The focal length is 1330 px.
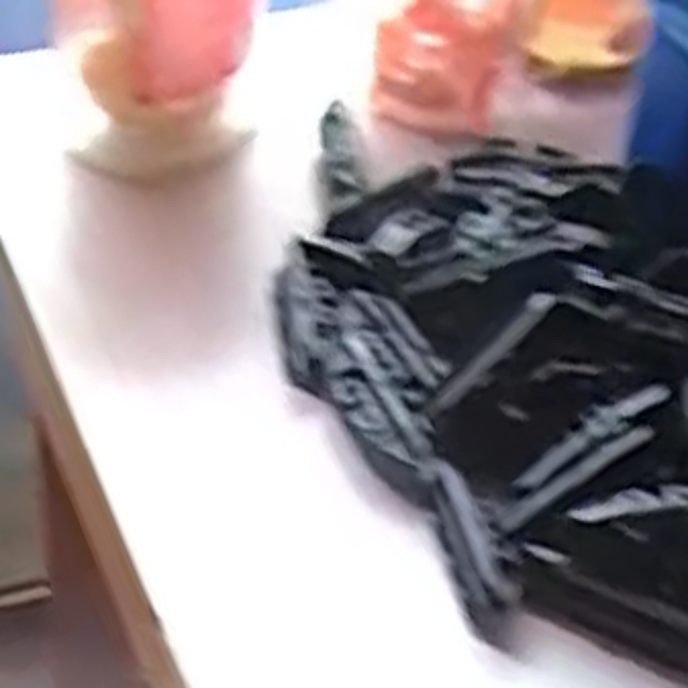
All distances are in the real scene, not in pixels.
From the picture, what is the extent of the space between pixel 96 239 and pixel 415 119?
16.8 cm

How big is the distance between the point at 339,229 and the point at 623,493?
0.185 m

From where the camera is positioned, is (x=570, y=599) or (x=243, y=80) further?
(x=243, y=80)

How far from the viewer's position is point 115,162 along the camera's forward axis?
0.622 meters

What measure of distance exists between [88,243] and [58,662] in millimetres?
756

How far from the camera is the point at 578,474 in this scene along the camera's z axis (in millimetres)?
493

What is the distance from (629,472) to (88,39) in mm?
364

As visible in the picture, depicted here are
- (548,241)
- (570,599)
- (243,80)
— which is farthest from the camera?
(243,80)

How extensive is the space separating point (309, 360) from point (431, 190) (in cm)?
12.3

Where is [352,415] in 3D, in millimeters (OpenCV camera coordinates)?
(3, 28, 522)

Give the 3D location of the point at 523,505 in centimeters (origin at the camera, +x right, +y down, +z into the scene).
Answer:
(6.5, 5.9, 48.8)

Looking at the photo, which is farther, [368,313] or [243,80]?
[243,80]

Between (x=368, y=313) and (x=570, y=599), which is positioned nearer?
(x=570, y=599)

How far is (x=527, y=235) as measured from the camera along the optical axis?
55.2 centimetres

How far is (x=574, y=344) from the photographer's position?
522mm

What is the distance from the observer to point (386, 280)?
22.08 inches

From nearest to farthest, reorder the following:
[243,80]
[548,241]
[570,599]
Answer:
[570,599] < [548,241] < [243,80]

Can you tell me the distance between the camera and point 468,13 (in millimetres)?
655

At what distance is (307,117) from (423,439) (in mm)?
225

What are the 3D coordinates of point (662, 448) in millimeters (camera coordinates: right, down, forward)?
(115, 38, 495)

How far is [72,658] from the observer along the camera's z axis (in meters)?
1.268

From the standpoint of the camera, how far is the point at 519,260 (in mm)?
537

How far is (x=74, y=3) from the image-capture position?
2.114 ft
